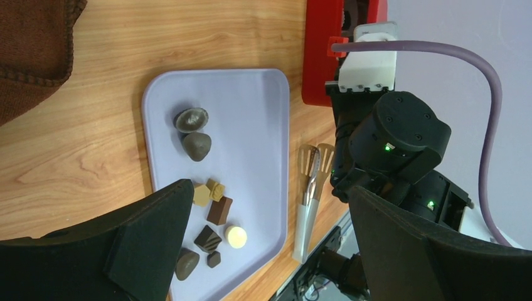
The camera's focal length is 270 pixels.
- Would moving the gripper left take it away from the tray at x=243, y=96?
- No.
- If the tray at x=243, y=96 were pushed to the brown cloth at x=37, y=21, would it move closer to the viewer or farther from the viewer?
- Closer.
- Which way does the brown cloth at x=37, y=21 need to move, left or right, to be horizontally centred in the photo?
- Right.
